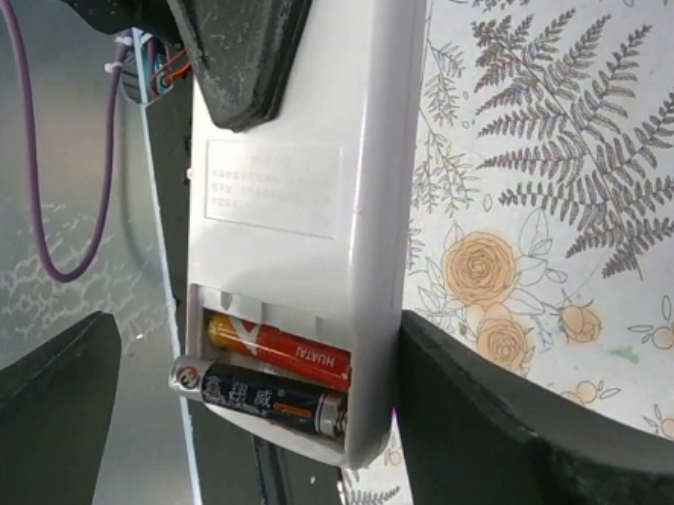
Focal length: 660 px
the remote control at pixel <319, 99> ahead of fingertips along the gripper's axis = 21 mm
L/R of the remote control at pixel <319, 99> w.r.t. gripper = right
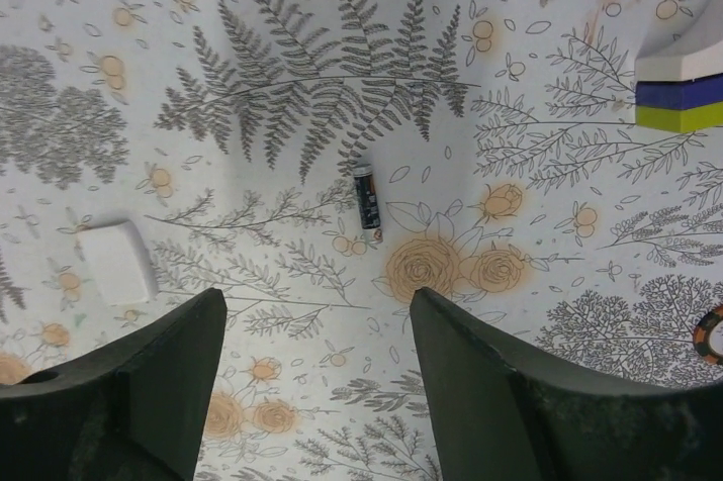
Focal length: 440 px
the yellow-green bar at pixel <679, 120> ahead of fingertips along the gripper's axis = 73 mm
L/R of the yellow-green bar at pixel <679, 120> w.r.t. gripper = right
